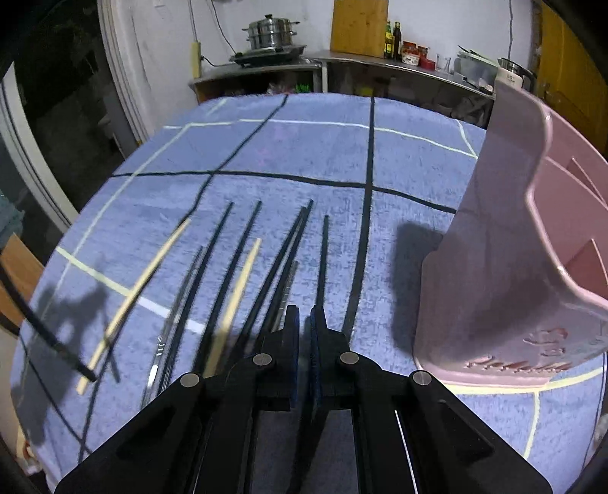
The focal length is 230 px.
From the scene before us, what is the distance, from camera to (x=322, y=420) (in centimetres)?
10.5

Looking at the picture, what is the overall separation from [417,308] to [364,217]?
0.084 m

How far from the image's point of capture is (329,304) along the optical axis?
146 mm

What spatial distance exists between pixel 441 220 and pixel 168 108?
130.9 centimetres

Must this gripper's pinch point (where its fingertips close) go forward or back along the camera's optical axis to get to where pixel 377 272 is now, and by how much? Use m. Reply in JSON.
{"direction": "forward", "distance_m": 0.027}

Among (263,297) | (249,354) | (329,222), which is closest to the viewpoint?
(249,354)

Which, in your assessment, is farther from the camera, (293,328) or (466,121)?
(466,121)

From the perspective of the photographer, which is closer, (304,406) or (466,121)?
(304,406)

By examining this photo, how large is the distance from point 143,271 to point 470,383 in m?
0.261

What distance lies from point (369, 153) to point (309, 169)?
0.251ft

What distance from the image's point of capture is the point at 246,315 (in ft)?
0.477

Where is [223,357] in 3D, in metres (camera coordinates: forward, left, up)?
(0.130, 0.049, -0.063)

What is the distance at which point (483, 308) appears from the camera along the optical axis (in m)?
0.072

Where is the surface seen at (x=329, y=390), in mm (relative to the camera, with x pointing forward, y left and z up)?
(68, -9, -44)

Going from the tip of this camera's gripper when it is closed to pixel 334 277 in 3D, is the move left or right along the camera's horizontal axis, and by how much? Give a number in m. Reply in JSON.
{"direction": "right", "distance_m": 0.021}

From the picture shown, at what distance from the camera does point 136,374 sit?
0.394 ft

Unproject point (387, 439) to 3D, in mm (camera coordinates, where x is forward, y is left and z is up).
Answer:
(43, -22, -47)

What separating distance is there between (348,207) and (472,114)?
1450 millimetres

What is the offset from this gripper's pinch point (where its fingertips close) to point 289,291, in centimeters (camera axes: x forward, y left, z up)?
(2.5, 0.9, 1.3)

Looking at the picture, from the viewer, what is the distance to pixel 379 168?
0.734 ft

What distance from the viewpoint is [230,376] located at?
0.226 ft

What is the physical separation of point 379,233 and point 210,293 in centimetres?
13.4

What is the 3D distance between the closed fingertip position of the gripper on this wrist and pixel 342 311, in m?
0.028

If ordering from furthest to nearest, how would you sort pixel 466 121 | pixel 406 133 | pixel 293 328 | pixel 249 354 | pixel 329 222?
pixel 466 121 > pixel 406 133 > pixel 329 222 > pixel 249 354 > pixel 293 328

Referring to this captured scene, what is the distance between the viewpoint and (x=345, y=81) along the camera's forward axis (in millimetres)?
1044

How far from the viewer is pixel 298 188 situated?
0.697 feet
